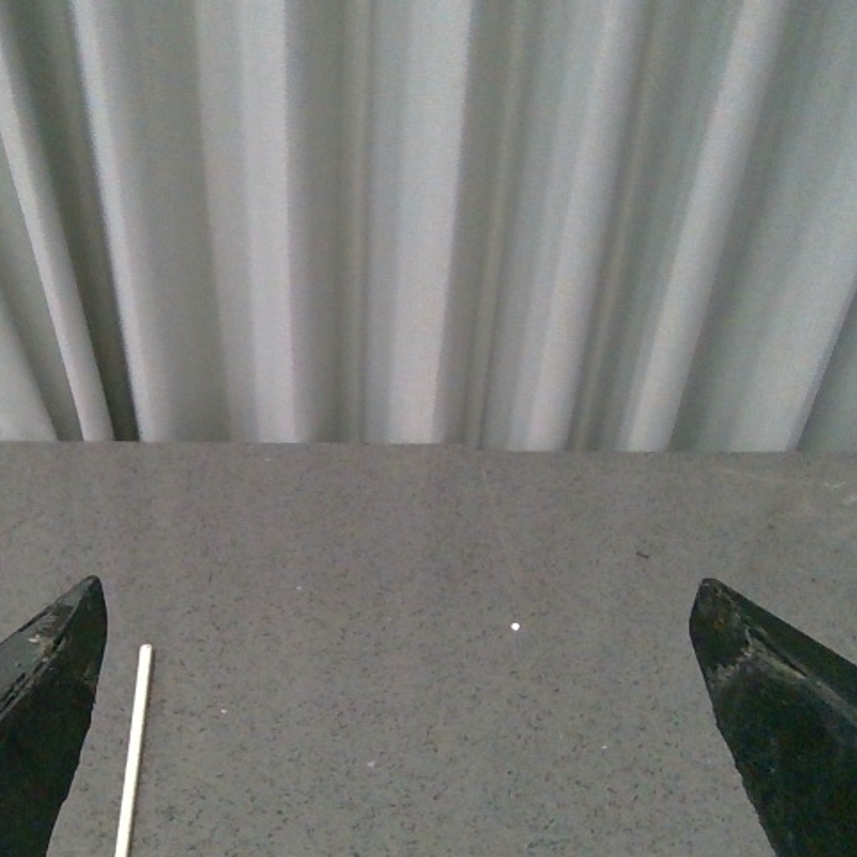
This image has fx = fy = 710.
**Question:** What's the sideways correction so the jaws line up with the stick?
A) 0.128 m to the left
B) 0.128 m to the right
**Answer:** A

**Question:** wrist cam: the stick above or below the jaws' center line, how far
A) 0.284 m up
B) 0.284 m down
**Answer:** B

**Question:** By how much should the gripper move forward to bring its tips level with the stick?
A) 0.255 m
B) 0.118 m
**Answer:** A

